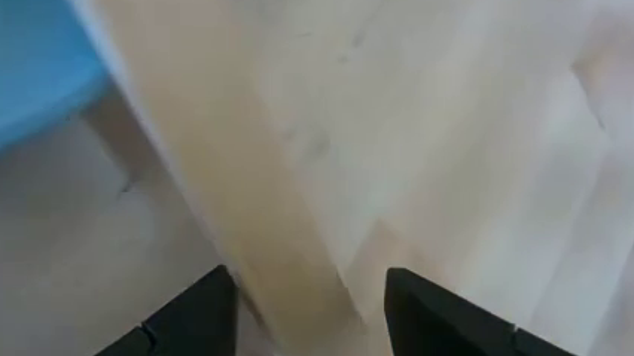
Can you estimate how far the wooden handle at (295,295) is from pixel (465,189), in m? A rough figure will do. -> ~0.06 meters.
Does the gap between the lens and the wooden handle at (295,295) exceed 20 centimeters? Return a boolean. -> False
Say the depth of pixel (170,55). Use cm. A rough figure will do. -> ~8 centimeters.
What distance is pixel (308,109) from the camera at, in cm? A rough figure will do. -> ~11 centimeters.
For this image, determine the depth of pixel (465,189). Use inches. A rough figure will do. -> ~6 inches.
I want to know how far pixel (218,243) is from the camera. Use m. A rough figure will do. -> ~0.09 meters.
